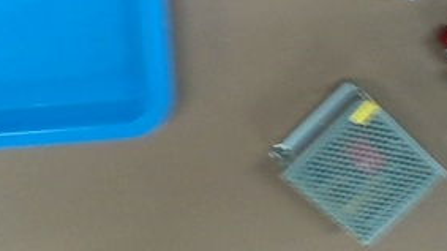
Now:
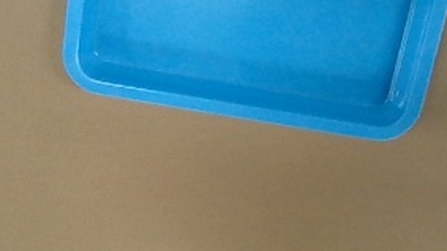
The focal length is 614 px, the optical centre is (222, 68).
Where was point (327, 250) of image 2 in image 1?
out of view
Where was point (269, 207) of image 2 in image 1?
[56, 232]
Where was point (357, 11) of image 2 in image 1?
[76, 1]
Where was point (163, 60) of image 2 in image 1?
out of view
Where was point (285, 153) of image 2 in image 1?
[52, 172]
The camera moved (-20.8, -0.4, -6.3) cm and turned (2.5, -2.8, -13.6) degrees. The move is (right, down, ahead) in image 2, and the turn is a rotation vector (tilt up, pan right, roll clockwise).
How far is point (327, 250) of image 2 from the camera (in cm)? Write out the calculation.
Match in image 1: out of view, so can't triangulate
Estimated depth ≈ 64.1 cm
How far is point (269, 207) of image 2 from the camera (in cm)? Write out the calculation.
Match in image 1: (56, 232)
Lens distortion: small
Without the rotation = (56, 232) rotated by (-2.5, 2.8, 13.6) degrees = (49, 218)
Shift in x = 49 - 269 = -220 px
Pixels from centre = 49 - 222 = -173 px
Depth = (focal length × move right - pixels from centre × move ahead) / shift = (614 × (-20.8) - (-173) × (-6.3)) / (-220) = (-12771.2 - 1089.9) / (-220) = -13861.1 / (-220) = 63.0 cm
